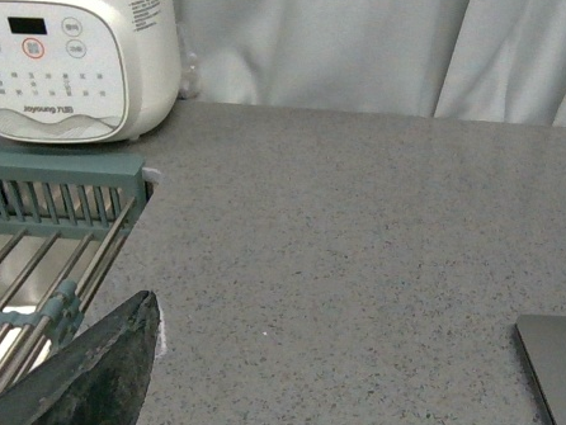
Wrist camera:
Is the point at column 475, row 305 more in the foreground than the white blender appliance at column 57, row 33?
Yep.
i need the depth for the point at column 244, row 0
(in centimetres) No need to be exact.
Somewhere near 63 cm.
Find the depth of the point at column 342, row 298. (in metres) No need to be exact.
Roughly 0.37 m from the viewpoint.
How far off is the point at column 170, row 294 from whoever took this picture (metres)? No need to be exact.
The depth is 0.38 m.
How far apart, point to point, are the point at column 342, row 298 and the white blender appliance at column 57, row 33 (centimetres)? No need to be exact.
I'd say 35 cm.
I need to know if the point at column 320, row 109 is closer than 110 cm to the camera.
Yep.
